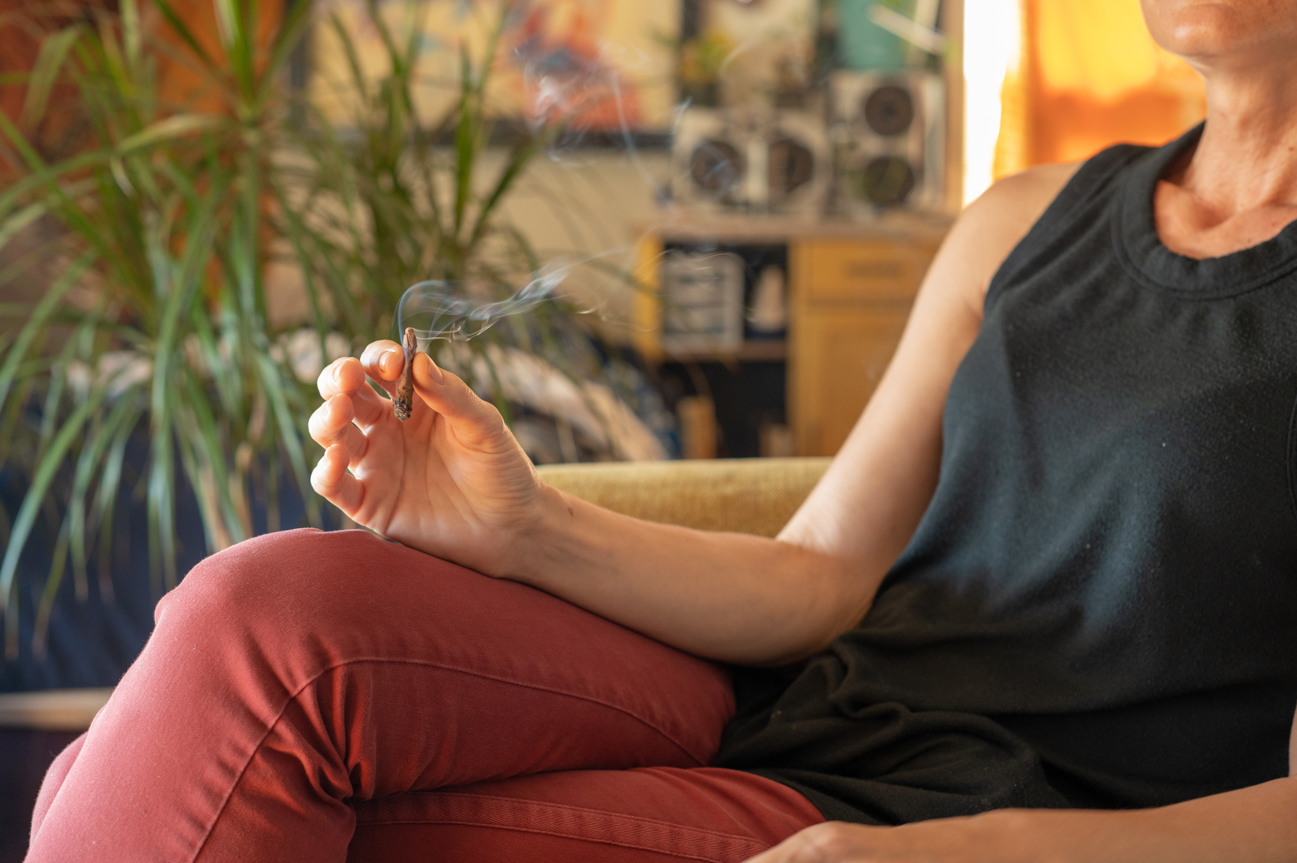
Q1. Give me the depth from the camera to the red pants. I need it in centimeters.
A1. 101.2 cm from the camera.

